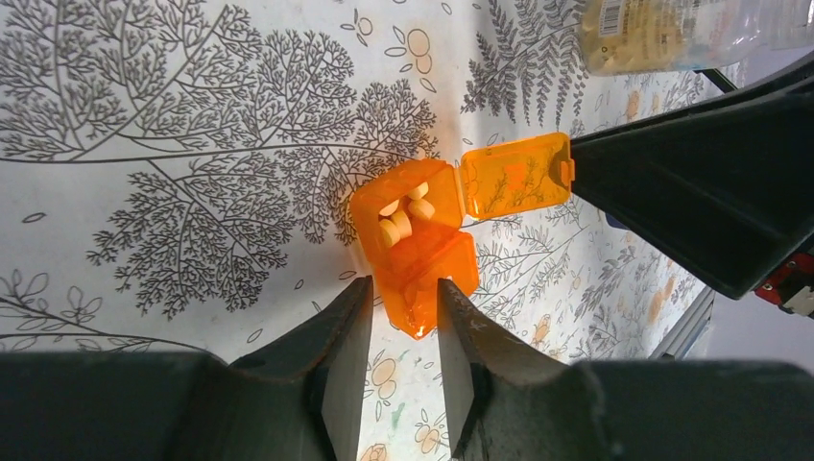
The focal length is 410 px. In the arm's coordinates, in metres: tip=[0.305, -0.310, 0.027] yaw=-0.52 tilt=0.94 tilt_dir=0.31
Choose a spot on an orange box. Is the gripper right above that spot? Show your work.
Orange box: pixel (413, 259)
Spot straight below the gripper: (402, 286)
Offset right in the picture ≈ 0.000 m
Offset up in the picture ≈ 0.012 m
Picture right, in the arm's axes = (cos(yaw), sin(yaw)) = (cos(-0.52), sin(-0.52)) = (0.868, -0.497)
Picture up, in the arm's axes = (-sin(yaw), cos(yaw)) = (0.497, 0.868)
Move = offset right · picture right + offset up · picture up = 0.000 · (0.868, -0.497) + 0.012 · (0.497, 0.868) = (0.006, 0.010) m
Goal = tip + move = (0.305, -0.310) + (0.006, 0.010) = (0.311, -0.300) m
Distance to move = √(0.006² + 0.010²) = 0.012 m
Lined up (within 0.02 m)? 0.012 < 0.02, so yes
